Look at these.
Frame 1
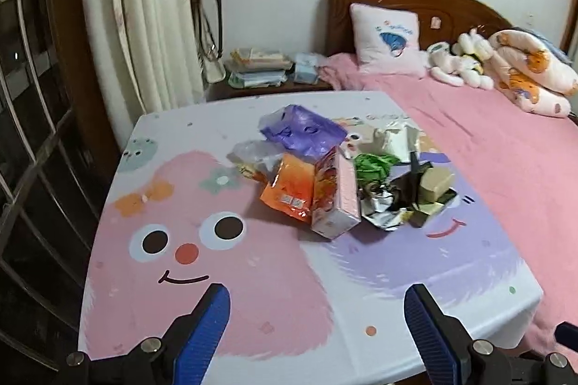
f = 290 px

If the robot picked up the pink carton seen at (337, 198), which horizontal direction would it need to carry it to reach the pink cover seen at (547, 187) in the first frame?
right
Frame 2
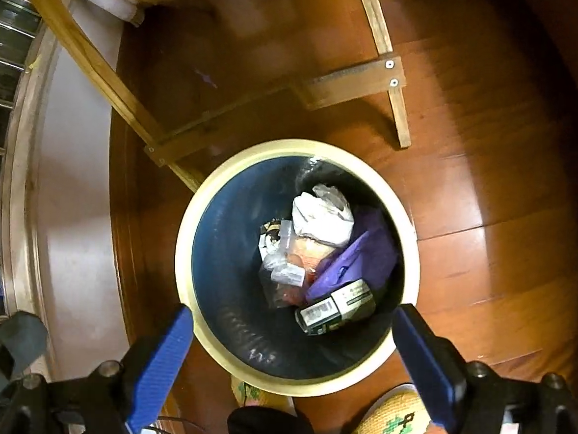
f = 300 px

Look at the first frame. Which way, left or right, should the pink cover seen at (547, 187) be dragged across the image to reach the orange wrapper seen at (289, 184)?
left
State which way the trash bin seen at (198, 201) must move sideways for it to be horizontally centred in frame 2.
right
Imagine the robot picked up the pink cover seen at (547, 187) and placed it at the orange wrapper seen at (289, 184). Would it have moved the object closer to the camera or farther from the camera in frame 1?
closer
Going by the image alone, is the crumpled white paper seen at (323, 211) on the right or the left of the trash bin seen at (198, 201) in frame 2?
right
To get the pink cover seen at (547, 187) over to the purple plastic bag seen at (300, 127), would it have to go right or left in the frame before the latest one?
left
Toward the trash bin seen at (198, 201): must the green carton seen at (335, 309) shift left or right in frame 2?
left
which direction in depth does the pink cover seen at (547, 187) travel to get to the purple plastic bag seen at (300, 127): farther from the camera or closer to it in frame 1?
closer
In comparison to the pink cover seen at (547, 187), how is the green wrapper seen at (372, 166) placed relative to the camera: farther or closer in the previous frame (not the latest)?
closer
